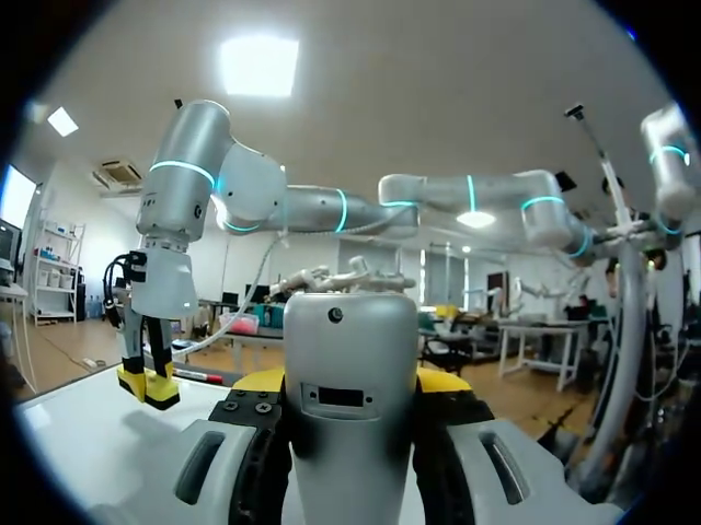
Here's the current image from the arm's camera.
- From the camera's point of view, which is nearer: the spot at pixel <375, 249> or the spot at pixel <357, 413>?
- the spot at pixel <357, 413>
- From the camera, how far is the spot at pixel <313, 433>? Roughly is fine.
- about 7 centimetres
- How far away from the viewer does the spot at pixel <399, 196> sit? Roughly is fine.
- about 52 centimetres
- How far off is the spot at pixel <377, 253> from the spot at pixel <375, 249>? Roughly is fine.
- about 9 centimetres
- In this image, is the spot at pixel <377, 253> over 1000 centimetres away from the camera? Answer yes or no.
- no
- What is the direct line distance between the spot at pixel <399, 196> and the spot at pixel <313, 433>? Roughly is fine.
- about 52 centimetres
